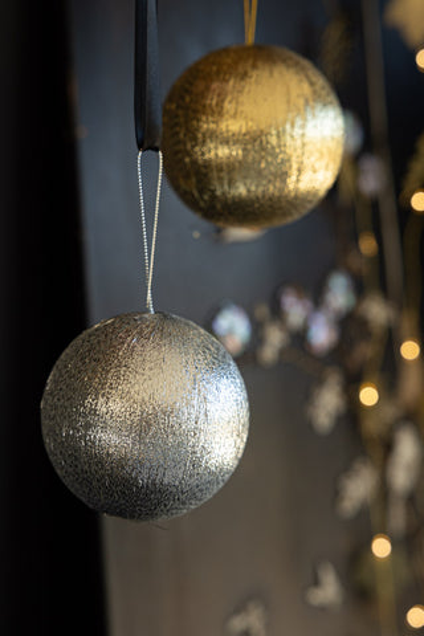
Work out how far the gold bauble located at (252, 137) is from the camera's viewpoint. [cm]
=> 50 cm
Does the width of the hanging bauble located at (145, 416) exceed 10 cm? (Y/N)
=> N
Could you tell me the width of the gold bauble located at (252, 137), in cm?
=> 8 cm
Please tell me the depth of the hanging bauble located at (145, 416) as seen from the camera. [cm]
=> 42 cm
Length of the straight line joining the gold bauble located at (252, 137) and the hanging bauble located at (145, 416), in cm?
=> 14 cm
